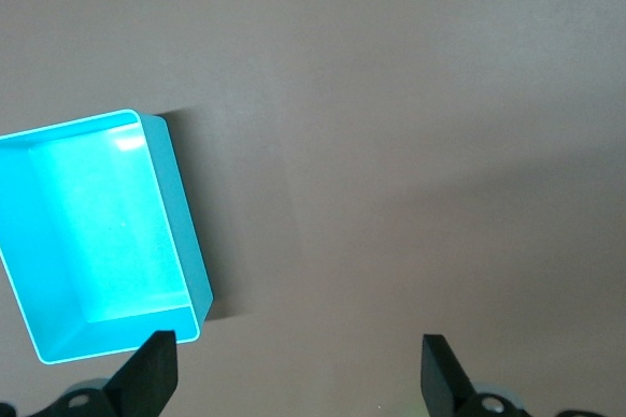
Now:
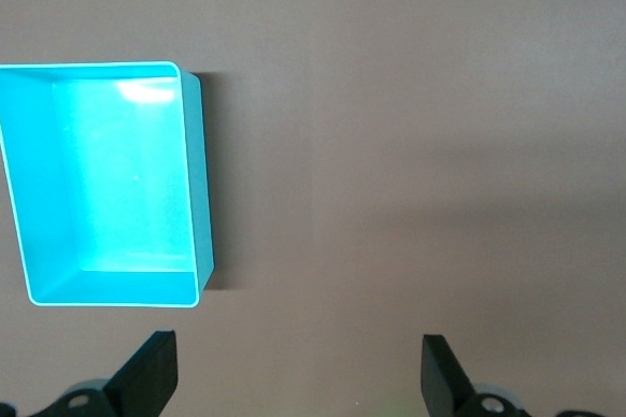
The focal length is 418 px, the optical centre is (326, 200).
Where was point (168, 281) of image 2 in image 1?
[171, 318]
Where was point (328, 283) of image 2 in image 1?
[327, 292]
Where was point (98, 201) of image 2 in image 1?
[91, 254]
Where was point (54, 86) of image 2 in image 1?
[30, 152]
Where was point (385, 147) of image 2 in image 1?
[355, 150]
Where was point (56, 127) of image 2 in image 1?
[39, 190]
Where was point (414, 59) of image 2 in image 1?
[366, 60]
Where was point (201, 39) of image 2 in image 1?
[159, 81]
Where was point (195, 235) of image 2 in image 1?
[185, 270]
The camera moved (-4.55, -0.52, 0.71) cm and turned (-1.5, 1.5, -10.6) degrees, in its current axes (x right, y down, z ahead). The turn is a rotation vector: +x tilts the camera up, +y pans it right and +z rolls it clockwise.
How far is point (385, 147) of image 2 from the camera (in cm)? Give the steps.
Same point in image 1: (355, 150)
Lens distortion: small
Without the rotation = (355, 150) rotated by (1.5, -1.5, 10.6) degrees = (354, 144)
Parallax in x = 354 − 385 = -31 px
Pixels from centre = 354 − 326 = 28 px
Depth = (focal length × move right − pixels from centre × move ahead) / parallax = (418 × (-4.55) − 28 × 0.71) / (-31) = (-1901.9 − 19.88) / (-31) = -1921.78 / (-31) = 62.0 cm
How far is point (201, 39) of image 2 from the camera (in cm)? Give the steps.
Same point in image 1: (159, 81)
Lens distortion: small
Without the rotation = (159, 81) rotated by (1.5, -1.5, 10.6) degrees = (171, 37)
Parallax in x = 171 − 201 = -30 px
Pixels from centre = 171 − 326 = -155 px
Depth = (focal length × move right − pixels from centre × move ahead) / parallax = (418 × (-4.55) − (-155) × 0.71) / (-30) = (-1901.9 − (-110.05)) / (-30) = -1791.85 / (-30) = 59.7 cm
